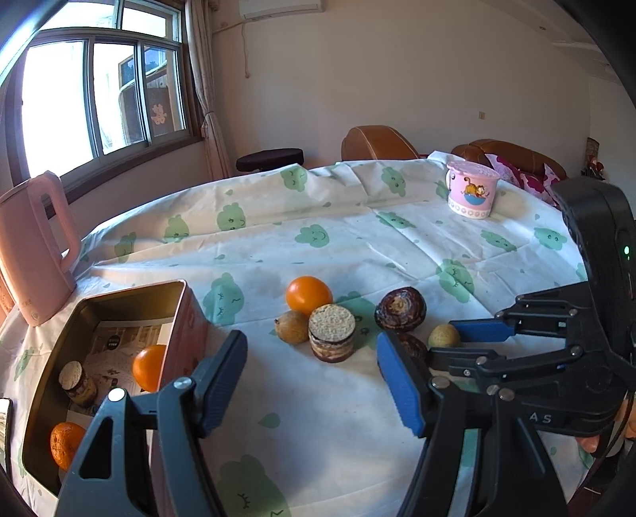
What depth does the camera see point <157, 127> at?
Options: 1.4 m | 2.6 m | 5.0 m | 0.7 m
1.4 m
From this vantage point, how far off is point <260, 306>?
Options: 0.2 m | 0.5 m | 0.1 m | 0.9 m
0.2 m
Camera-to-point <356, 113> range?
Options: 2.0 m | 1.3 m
2.0 m
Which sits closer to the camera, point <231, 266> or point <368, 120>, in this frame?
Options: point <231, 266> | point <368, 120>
point <231, 266>
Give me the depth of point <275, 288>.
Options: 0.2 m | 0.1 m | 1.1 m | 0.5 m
0.2 m
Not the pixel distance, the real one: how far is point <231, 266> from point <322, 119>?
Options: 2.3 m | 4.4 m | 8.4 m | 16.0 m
2.3 m
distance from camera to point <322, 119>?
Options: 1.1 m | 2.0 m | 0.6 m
2.0 m
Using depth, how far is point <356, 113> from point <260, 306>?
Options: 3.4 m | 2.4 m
2.4 m
